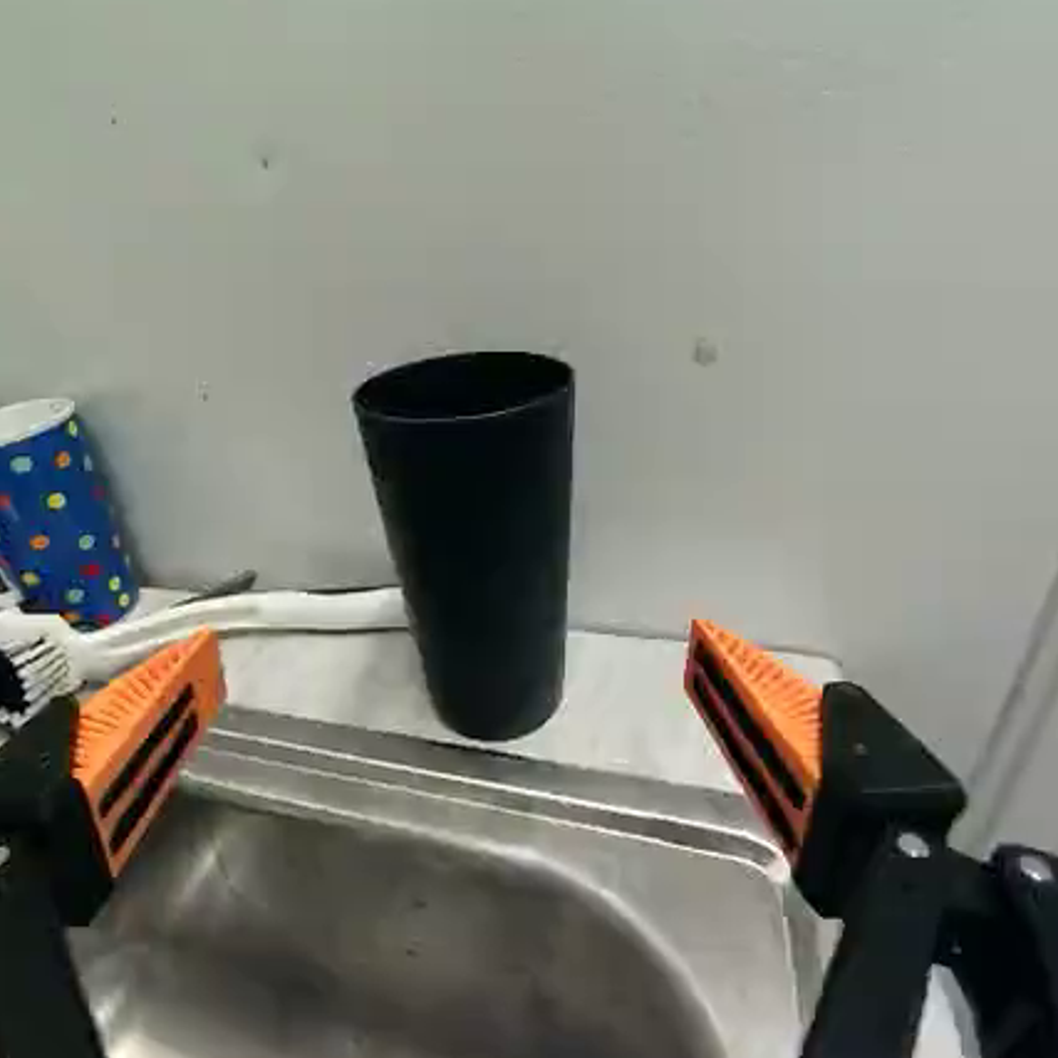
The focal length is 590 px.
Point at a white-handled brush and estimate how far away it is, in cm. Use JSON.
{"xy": [16, 660], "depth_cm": 31.4}
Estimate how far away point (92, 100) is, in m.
0.293
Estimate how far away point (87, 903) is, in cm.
11.8
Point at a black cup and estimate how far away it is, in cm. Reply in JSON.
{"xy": [467, 432], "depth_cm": 20.6}
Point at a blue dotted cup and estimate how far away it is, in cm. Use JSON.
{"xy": [16, 479], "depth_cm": 34.0}
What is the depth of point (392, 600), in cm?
36.4
